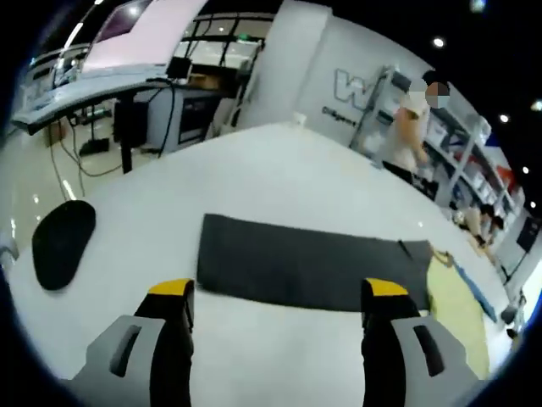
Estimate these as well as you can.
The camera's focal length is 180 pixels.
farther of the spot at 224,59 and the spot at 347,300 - The spot at 224,59
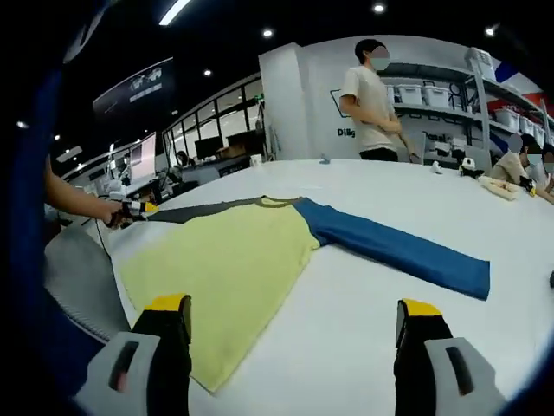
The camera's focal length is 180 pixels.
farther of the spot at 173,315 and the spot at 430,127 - The spot at 430,127
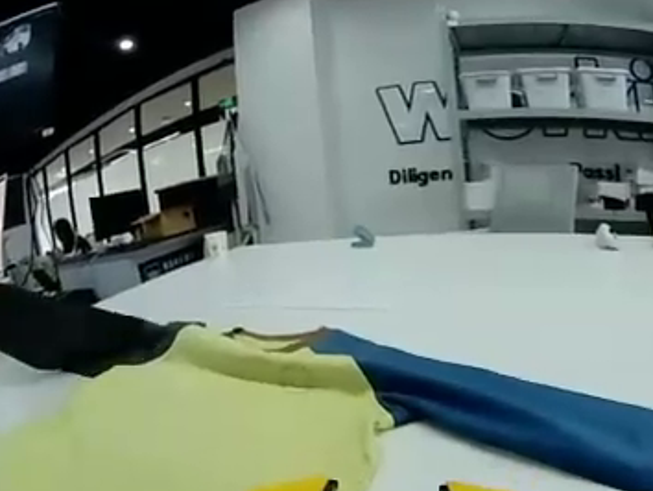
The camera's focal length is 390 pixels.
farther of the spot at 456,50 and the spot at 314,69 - The spot at 314,69
